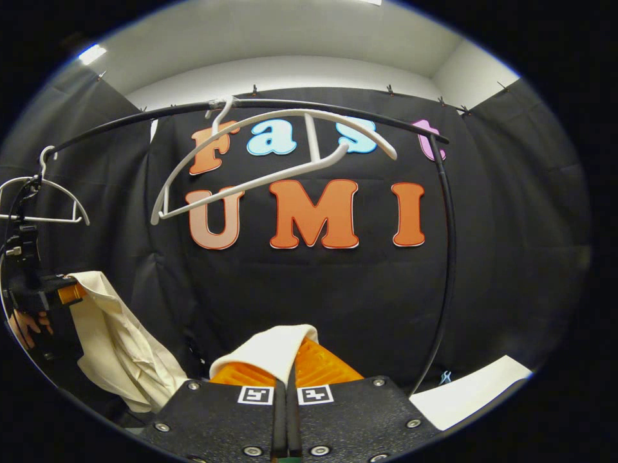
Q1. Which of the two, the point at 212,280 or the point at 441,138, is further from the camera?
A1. I think the point at 212,280.

